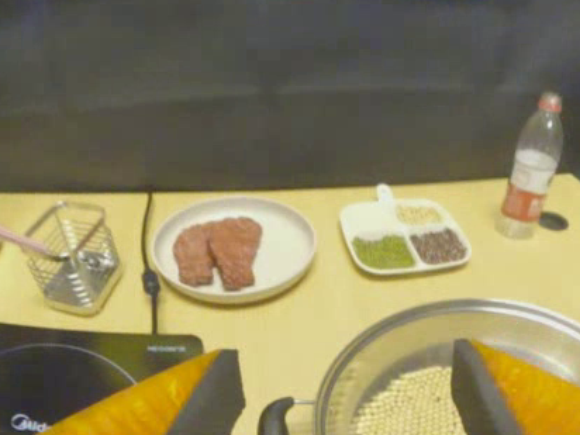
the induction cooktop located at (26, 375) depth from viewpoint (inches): 14.2
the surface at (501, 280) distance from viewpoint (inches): 21.8
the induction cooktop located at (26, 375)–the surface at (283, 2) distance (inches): 24.0
